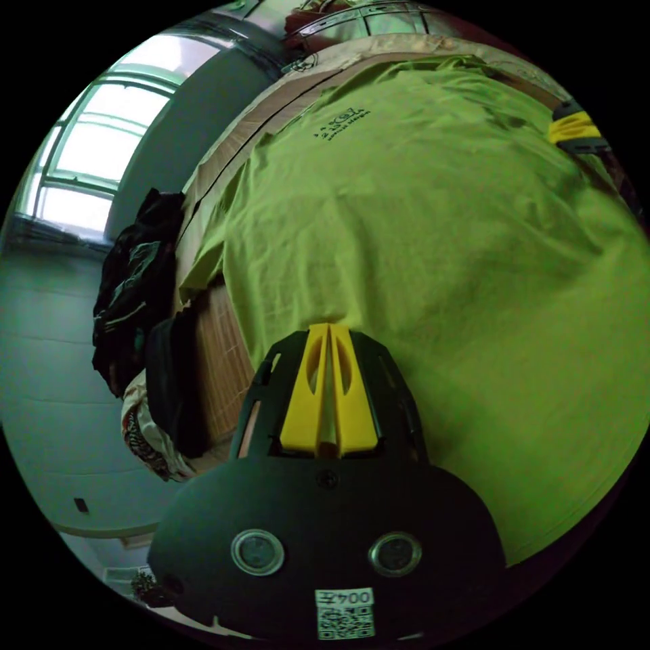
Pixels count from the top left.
Q: Distance to the spot at (256, 165) exceeds distance to the spot at (404, 329) by how much? [centimetres] Use a full sentence.
A: The spot at (256, 165) is farther from the camera than the spot at (404, 329) by 21.7 cm.
Q: Where along the depth axis is the spot at (288, 225), counting from the camera? [centimetres] Use a full sentence.
A: The spot at (288, 225) has a depth from the camera of 29.4 cm.
Q: Between the spot at (240, 349) and the spot at (403, 332), which is nearer the lens? Use a full sentence.
A: Of the spot at (240, 349) and the spot at (403, 332), the one nearer the lens is the spot at (403, 332).
Q: Camera-to-spot at (185, 271) range? [centimetres] Use a full sentence.
A: The spot at (185, 271) sits 59.2 cm from the camera.
Q: depth from camera for the spot at (353, 235)
[centimetres] Use a full sentence.
A: The estimated depth of the spot at (353, 235) from the camera is 22.4 cm.
